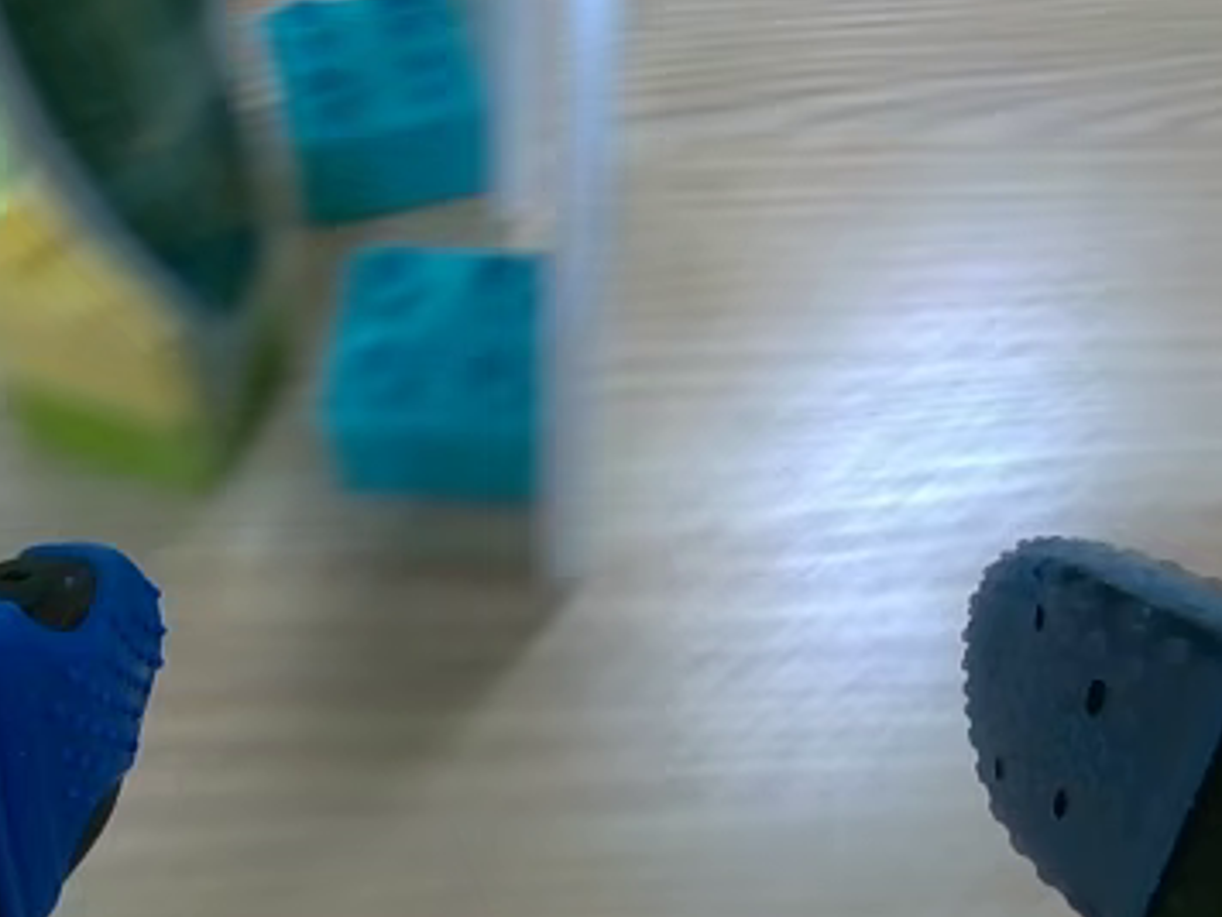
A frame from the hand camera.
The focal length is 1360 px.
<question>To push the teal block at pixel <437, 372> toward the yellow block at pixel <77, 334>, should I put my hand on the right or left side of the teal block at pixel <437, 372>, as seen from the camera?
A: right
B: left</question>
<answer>A</answer>
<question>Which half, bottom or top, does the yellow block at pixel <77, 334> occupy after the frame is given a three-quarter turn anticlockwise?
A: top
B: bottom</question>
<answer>A</answer>
